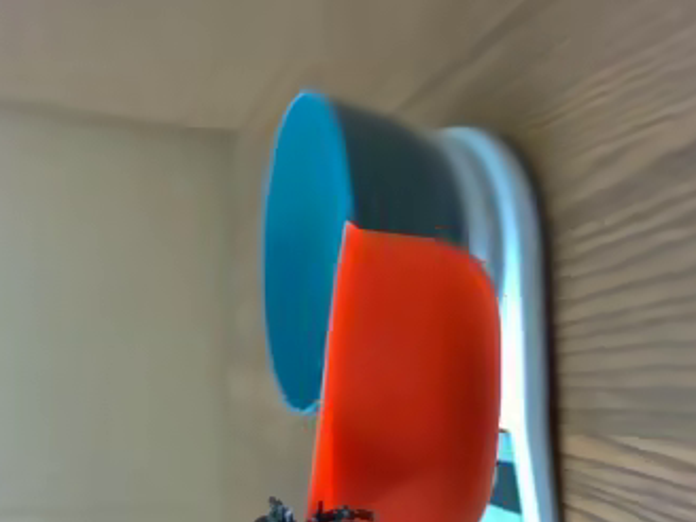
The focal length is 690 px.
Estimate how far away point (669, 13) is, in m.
0.261
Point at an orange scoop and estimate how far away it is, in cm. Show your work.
Position in the image: (406, 446)
Opposite edges: (324, 386), (497, 406)
Apparent size = sqrt((497 - 324)^2 + (406 - 386)^2) = 174 px
Actual size ≈ 3.1 cm
Distance = focal length * actual size / apparent size = 690 * 3.1 / 174 = 12.3 cm
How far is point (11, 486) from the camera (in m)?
1.049
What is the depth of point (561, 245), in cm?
32.0
